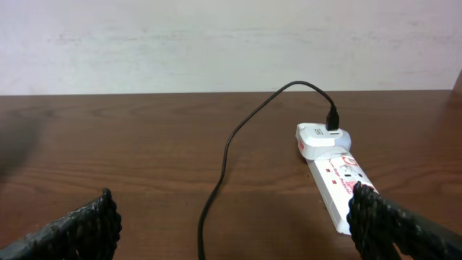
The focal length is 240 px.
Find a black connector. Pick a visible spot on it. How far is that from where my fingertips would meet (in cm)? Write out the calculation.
Where the fingertips would meet: pixel (228, 215), depth ≈ 9.5 cm
Black connector: pixel (333, 120), depth ≈ 33.4 cm
Forward = object depth − fingertip depth = 33.4 − 9.5 = 23.9 cm
Right of the fingertips ≈ 14.9 cm
Down from the fingertips ≈ -4.7 cm
Straight-line distance = √(forward² + right² + down²) = √(23.9² + 14.9² + (-4.7)²) = 28.6 cm
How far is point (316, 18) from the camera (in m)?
0.52
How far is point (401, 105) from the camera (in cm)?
52.7
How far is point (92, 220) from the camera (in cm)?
7.9
